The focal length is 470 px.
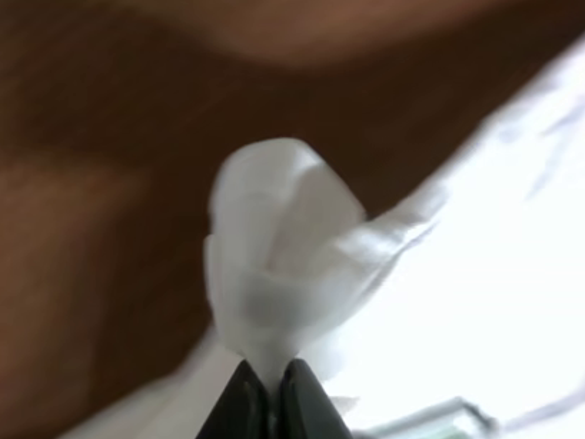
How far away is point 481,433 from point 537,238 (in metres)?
0.088

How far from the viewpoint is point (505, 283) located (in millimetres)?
195

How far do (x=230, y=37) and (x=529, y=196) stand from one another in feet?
0.439

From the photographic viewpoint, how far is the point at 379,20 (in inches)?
6.93

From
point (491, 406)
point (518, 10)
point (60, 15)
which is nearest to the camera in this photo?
point (60, 15)

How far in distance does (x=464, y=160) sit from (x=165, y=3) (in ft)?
0.420

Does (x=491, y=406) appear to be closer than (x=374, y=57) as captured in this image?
No

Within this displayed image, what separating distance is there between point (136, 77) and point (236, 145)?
0.142 ft

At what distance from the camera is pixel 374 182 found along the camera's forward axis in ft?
0.602

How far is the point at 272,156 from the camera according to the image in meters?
0.177

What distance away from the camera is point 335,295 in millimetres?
186

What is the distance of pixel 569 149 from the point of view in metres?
0.191

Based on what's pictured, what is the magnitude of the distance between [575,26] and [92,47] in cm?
18.7

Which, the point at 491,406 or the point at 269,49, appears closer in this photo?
the point at 269,49

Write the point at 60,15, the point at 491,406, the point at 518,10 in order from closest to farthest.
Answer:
the point at 60,15 → the point at 518,10 → the point at 491,406

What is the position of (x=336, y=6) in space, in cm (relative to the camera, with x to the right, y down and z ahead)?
(1.6, -8.0, 17.3)

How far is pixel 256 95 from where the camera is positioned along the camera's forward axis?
0.173 m

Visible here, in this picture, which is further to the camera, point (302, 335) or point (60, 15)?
point (302, 335)

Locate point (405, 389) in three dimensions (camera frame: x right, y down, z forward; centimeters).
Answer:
(4.7, 7.2, 19.8)

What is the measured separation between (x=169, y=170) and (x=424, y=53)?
0.351 ft

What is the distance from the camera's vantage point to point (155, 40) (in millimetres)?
165

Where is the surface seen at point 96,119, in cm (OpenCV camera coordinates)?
(-7.1, -3.6, 16.6)

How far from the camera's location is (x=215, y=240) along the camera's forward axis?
7.01 inches
